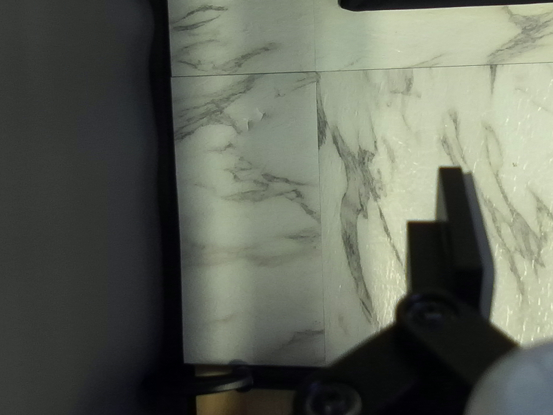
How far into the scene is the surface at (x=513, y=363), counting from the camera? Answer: 0.072m.
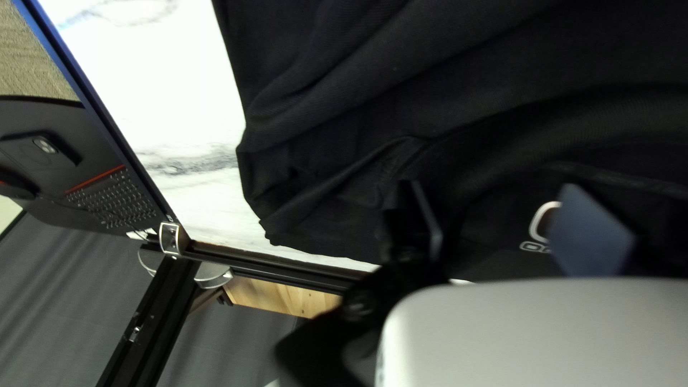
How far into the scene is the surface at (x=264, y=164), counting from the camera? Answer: 0.221m.
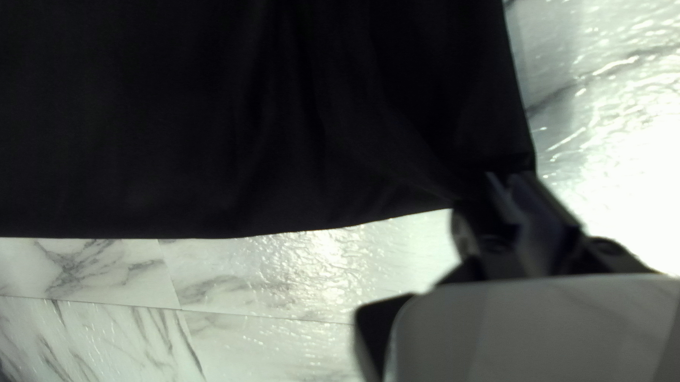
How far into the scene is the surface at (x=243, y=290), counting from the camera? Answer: 0.255m.
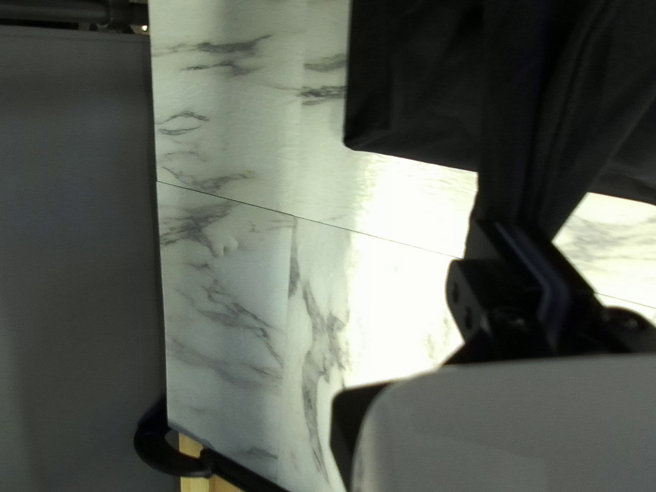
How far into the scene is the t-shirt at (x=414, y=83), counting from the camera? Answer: 0.321m.
